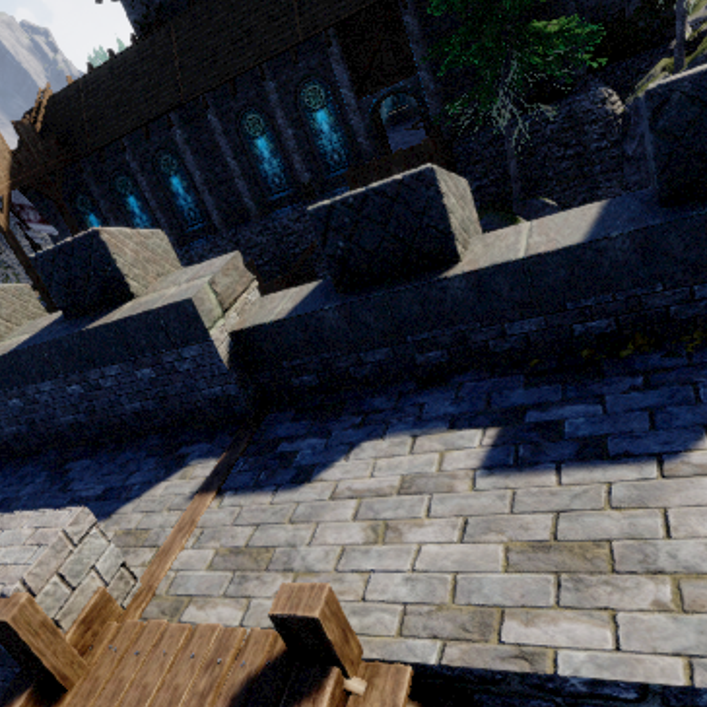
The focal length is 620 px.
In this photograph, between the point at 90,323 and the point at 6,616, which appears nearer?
the point at 6,616

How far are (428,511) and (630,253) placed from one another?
279cm

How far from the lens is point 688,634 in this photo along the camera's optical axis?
3509mm

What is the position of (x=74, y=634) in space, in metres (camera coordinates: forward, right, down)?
(4.43, -2.19, 2.21)

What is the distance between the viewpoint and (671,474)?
4.60 metres

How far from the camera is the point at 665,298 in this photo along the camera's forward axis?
19.4 ft

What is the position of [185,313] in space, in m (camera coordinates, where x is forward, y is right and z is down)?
(6.88, -1.93, -0.45)

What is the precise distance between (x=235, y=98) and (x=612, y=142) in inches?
586

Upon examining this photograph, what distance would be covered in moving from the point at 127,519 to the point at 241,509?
60.7 inches

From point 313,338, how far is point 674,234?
3387mm

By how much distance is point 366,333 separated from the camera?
6811 mm

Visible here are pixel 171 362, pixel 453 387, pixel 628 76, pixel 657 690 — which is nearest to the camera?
pixel 657 690

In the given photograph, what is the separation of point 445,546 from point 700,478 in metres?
1.69

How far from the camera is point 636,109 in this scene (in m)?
22.8

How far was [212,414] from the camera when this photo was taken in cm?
758

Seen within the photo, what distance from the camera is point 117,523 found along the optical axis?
6.39 m

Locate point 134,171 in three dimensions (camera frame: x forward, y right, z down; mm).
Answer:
(30073, -10849, -8886)

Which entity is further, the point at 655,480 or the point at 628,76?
the point at 628,76

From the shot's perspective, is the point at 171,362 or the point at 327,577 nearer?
the point at 327,577

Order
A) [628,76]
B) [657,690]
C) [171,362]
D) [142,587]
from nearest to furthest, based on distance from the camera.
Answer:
1. [657,690]
2. [142,587]
3. [171,362]
4. [628,76]

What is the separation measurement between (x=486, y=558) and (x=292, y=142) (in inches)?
1012

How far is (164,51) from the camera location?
92.7ft

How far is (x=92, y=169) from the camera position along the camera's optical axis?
102 feet
